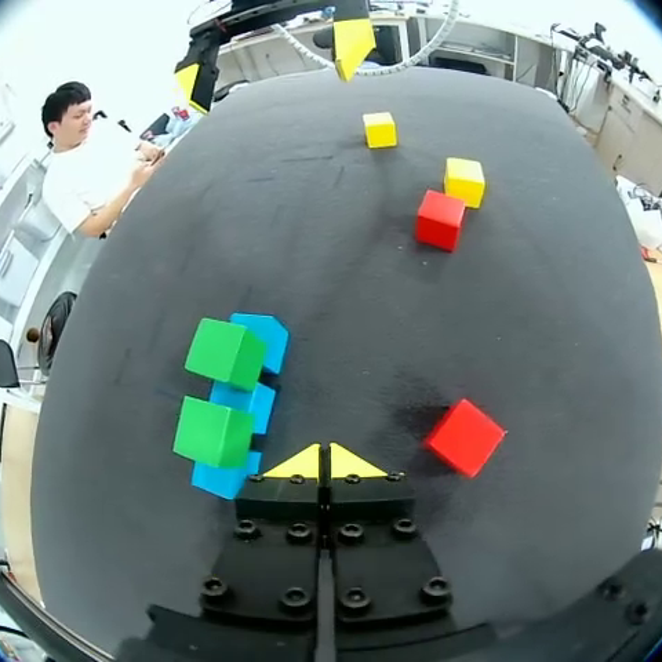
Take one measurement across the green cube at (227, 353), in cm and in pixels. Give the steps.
Actual size ≈ 2.9 cm
Opposite edges: (218, 380), (237, 325)
Size in the image = √((237 − 218)² + (380 − 325)²) = 58 px
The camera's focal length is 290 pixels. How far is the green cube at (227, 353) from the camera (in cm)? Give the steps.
Depth = focal length × actual size / size in the image = 290 × 2.9 / 58 = 14.5 cm
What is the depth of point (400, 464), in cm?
15.7
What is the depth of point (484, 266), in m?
0.19
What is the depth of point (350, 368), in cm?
18.5
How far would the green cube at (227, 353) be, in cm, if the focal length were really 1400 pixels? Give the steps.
Depth = focal length × actual size / size in the image = 1400 × 2.9 / 58 = 70.0 cm
